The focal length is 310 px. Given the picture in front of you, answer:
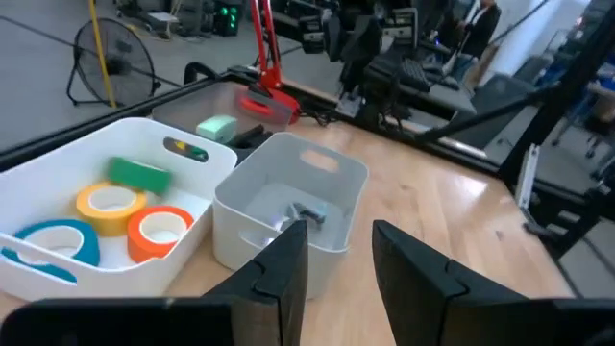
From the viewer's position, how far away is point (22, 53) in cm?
249.3

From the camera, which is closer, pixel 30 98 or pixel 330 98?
pixel 330 98

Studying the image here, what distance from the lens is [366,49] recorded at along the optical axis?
45.9 centimetres

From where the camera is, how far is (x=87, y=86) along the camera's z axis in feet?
6.97

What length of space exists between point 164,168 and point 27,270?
0.618 ft

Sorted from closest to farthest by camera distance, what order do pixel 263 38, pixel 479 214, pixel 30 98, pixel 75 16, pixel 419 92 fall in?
1. pixel 479 214
2. pixel 263 38
3. pixel 419 92
4. pixel 30 98
5. pixel 75 16

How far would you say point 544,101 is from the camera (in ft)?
2.15

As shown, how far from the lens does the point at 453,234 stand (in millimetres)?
489

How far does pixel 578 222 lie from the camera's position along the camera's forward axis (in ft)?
2.42

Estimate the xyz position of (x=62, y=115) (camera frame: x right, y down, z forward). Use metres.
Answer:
(-1.567, -0.383, 1.951)

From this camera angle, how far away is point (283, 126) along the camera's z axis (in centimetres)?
51.9

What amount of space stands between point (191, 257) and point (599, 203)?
2.917 feet

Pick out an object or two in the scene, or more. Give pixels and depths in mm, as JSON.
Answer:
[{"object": "yellow tape", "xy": [110, 221], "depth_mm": 292}]

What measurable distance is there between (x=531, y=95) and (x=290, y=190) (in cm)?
57.1

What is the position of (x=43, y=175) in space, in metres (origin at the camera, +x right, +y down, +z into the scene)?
(-0.234, -0.001, 0.270)

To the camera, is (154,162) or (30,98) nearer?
(154,162)

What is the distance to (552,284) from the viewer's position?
1.492 ft

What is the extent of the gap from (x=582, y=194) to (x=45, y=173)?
40.34 inches
